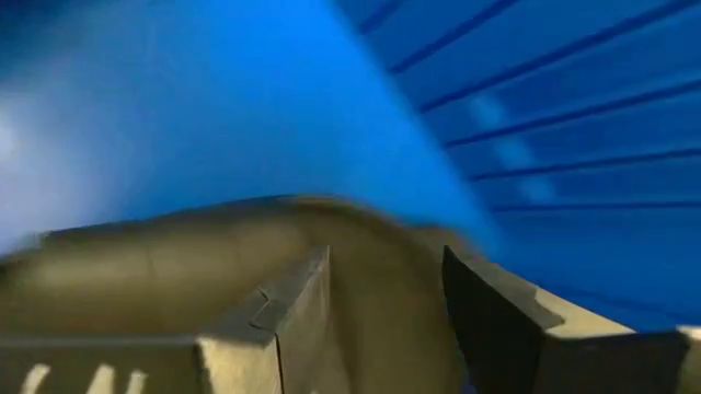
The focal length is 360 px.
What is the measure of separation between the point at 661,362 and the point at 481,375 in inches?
1.93

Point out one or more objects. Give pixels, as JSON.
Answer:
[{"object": "dark slide", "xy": [165, 275]}]

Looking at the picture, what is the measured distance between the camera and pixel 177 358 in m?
0.036

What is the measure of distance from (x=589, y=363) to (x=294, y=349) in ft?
0.157

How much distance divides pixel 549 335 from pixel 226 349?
0.050m

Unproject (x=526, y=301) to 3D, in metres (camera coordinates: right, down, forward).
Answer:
(0.033, 0.020, 0.069)

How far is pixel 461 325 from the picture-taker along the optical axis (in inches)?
3.61

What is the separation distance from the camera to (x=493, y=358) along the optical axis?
0.248 feet

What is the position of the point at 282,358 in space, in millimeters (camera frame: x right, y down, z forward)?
(-12, 27, 59)

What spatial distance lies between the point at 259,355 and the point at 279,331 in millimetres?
11

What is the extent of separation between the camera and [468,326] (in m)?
0.087

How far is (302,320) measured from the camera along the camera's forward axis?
7.2 cm

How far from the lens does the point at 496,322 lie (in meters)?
0.074

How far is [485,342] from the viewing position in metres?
0.079

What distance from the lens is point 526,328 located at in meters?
0.064
